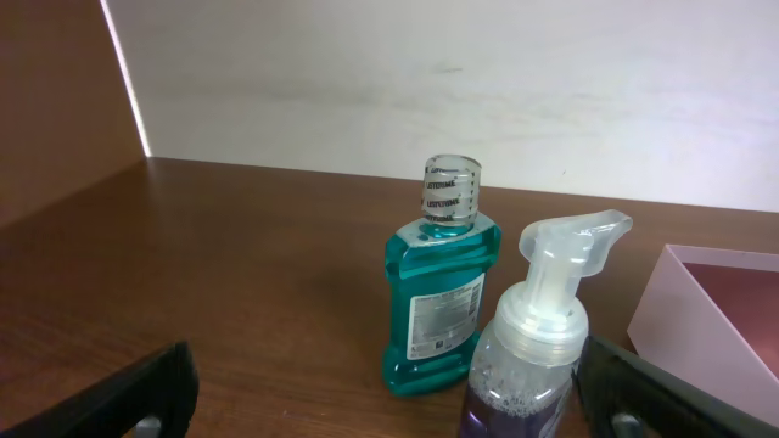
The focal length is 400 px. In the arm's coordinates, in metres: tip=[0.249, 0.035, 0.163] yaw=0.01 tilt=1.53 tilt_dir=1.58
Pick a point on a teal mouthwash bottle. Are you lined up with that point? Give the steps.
Teal mouthwash bottle: at (437, 292)
Spot straight below the gripper: below the picture
Gap right in the picture ≈ 0.031 m
Gap up in the picture ≈ 0.123 m
Picture right, in the arm's axes = (cos(yaw), sin(yaw)) = (cos(0.01), sin(0.01)) = (1.000, 0.010)
Picture up, in the arm's axes = (-sin(yaw), cos(yaw)) = (-0.010, 1.000)
Move = gap right × picture right + gap up × picture up = 0.031 × (1.000, 0.010) + 0.123 × (-0.010, 1.000) = (0.030, 0.123) m
New position = tip + move = (0.249, 0.035) + (0.030, 0.123) = (0.279, 0.158) m
Length of the move = √(0.030² + 0.123²) = 0.127 m
Lined up (within 0.02 m)? 0.127 ≥ 0.02, so no
